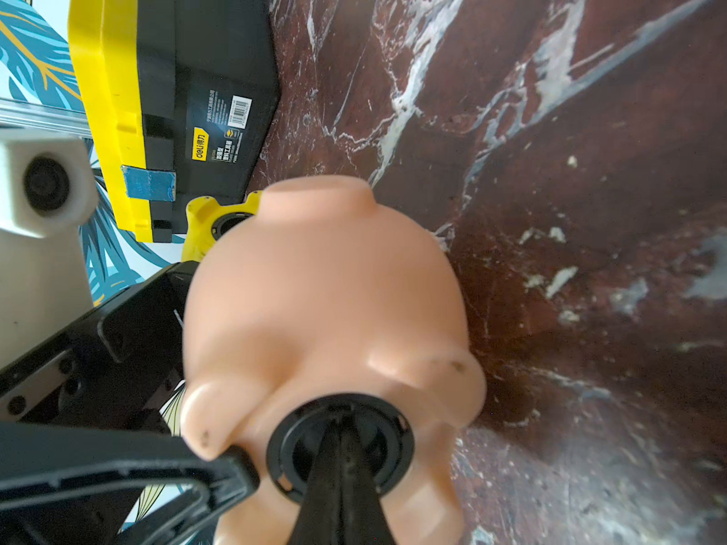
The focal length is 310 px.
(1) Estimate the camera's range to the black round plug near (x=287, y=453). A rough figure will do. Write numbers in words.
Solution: three inches
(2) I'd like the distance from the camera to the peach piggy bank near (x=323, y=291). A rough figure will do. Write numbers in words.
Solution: three inches
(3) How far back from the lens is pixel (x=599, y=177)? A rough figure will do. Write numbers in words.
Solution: four inches
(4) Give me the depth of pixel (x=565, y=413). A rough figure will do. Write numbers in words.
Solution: four inches
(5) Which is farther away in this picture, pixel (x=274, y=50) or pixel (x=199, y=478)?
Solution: pixel (x=274, y=50)
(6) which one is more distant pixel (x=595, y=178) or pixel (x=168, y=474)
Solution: pixel (x=595, y=178)
